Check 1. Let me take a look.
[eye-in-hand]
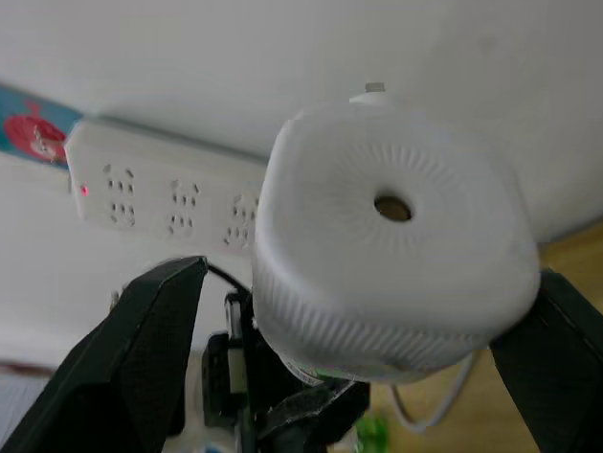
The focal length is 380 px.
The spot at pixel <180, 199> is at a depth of 10.3 inches.
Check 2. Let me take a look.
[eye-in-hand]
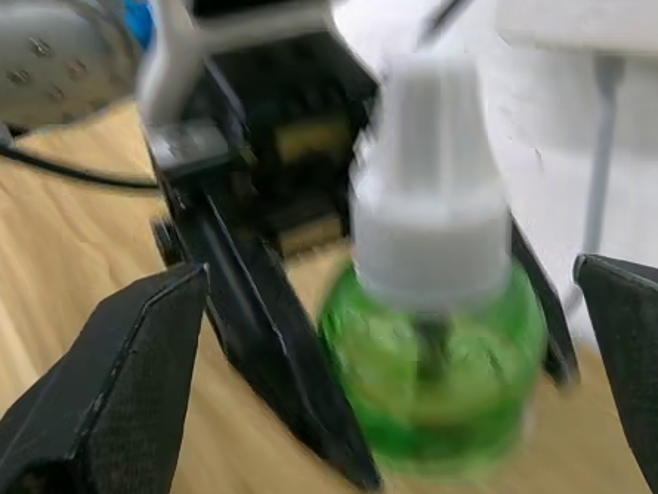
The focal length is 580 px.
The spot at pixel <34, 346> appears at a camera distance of 14.1 inches.
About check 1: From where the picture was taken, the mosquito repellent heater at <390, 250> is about 2.9 inches away.
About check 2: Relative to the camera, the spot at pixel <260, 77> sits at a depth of 5.7 inches.
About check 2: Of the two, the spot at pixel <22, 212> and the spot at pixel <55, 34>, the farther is the spot at pixel <22, 212>.
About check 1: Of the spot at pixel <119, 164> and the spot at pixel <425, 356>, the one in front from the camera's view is the spot at pixel <425, 356>.
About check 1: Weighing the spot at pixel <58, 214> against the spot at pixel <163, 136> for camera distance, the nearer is the spot at pixel <163, 136>.
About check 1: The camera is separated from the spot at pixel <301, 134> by 3.2 inches.
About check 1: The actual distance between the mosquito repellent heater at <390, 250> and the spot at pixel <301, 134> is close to 1.2 inches.
